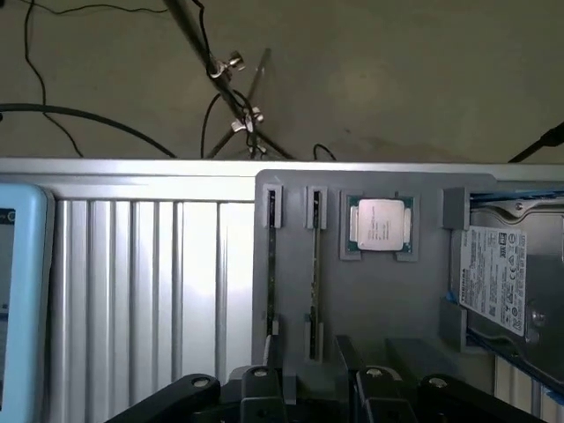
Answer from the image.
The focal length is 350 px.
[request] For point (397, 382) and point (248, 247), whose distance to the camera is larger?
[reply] point (248, 247)
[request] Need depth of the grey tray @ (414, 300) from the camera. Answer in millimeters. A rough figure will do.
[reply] 297
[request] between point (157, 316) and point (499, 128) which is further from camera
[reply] point (499, 128)
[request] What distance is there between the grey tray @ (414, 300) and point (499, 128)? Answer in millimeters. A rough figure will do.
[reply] 1119
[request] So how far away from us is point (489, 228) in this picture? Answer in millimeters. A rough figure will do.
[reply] 234
